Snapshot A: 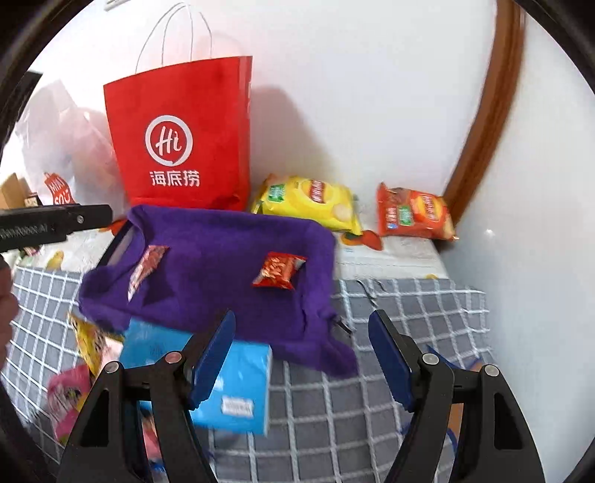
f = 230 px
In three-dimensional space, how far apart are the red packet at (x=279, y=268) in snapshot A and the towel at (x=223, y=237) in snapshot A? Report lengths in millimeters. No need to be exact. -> It's about 118 millimetres.
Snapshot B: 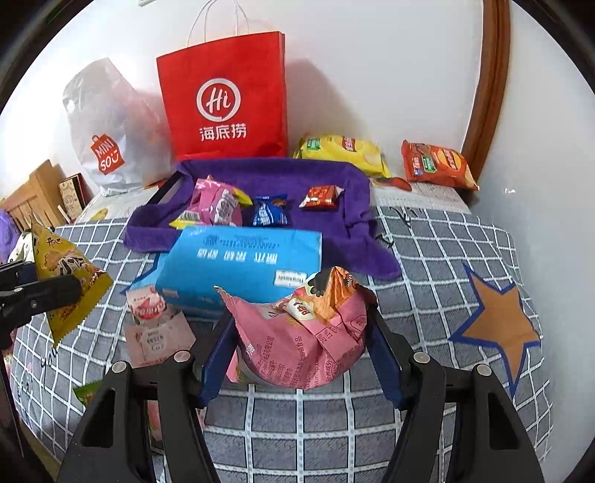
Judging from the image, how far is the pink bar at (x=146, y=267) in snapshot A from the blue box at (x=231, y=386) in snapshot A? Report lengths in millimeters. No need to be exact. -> Close to 204 millimetres.
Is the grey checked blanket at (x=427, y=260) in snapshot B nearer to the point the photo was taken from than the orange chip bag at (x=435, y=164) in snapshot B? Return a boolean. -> true
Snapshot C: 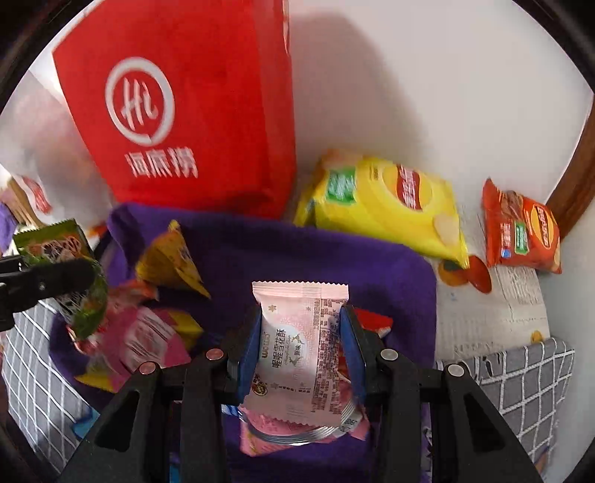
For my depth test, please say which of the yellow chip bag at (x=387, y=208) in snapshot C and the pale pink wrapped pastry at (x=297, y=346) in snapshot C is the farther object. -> The yellow chip bag is the farther one.
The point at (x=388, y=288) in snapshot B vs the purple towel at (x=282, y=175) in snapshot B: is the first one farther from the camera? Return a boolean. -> false
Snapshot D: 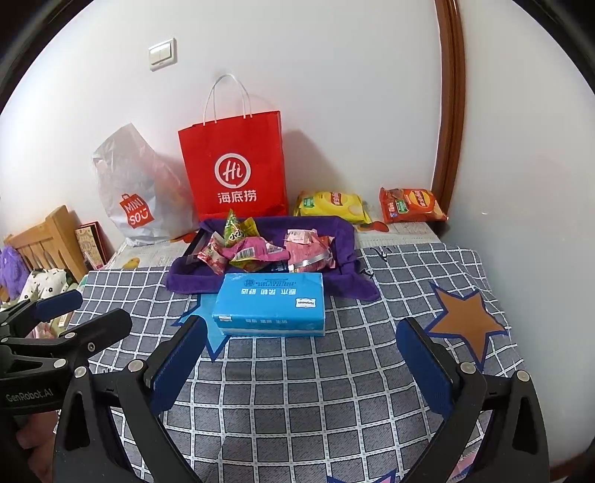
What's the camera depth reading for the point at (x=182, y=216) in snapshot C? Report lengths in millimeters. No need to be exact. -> 208 millimetres from the camera.
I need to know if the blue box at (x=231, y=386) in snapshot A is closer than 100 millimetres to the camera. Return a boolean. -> false
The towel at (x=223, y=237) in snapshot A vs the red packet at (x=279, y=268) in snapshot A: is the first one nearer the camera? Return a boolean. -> false
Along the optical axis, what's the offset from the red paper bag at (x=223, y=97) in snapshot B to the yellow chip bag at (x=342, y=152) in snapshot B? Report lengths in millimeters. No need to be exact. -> The yellow chip bag at (x=342, y=152) in snapshot B is 95 millimetres farther back.
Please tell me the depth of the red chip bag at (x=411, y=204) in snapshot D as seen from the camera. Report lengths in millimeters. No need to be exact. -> I'd say 566 millimetres.
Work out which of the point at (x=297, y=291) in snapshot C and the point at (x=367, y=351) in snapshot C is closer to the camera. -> The point at (x=367, y=351) in snapshot C is closest.
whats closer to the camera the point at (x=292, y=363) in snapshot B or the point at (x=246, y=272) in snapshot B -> Pretty sure it's the point at (x=292, y=363) in snapshot B.
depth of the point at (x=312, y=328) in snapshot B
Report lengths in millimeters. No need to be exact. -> Roughly 96 millimetres.
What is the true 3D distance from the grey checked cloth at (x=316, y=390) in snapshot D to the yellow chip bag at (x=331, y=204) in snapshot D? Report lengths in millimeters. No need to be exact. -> 429 millimetres or so.
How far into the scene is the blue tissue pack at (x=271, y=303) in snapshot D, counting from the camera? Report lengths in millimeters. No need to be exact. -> Roughly 304 millimetres.
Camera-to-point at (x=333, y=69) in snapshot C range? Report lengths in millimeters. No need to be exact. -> 189 millimetres from the camera.
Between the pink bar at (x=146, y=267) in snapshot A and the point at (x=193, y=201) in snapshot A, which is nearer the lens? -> I'd say the pink bar at (x=146, y=267) in snapshot A.
